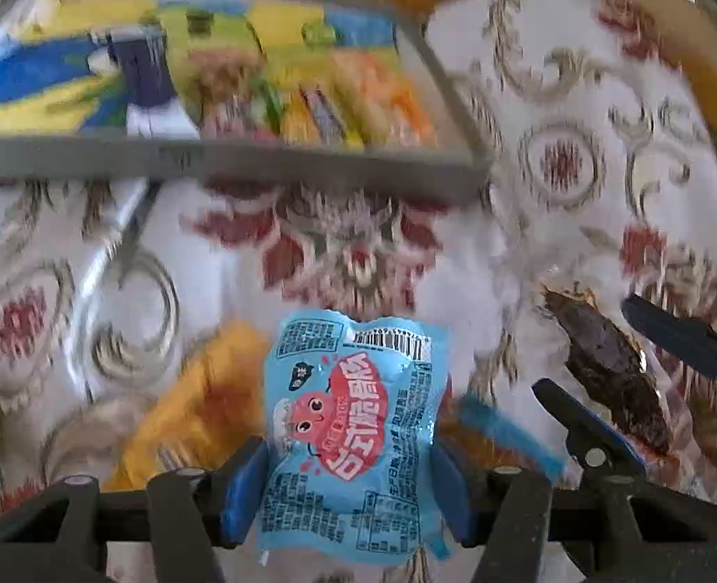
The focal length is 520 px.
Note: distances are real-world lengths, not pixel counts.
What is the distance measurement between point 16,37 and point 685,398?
53.4 cm

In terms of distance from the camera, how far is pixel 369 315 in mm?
278

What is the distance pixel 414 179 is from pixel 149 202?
0.499 ft

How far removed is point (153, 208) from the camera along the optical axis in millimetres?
261

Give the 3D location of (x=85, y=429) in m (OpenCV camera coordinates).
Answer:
(-0.120, 0.059, 0.198)

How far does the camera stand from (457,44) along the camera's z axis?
401 millimetres

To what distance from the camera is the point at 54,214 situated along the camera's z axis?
0.256m

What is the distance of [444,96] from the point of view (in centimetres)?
37.0

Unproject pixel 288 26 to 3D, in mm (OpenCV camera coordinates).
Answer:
(-61, -239, 416)

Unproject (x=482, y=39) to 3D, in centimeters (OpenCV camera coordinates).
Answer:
(10.6, -21.7, 39.5)

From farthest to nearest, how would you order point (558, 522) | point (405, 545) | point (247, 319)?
point (247, 319), point (405, 545), point (558, 522)

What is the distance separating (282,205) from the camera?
283 mm

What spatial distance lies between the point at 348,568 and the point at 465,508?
13.3cm

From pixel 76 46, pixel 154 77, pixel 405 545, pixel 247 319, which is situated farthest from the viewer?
pixel 76 46

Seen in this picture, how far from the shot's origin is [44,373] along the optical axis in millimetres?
195

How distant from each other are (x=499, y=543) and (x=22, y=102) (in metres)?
0.362

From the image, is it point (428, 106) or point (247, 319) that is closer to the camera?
point (247, 319)

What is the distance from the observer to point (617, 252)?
0.292m

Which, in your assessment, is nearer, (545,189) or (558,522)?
(558,522)

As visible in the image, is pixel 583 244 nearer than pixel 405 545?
No

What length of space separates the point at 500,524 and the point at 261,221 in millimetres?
226

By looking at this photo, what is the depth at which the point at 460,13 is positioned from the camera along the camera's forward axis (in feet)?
1.359

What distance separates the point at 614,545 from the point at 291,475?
0.302ft
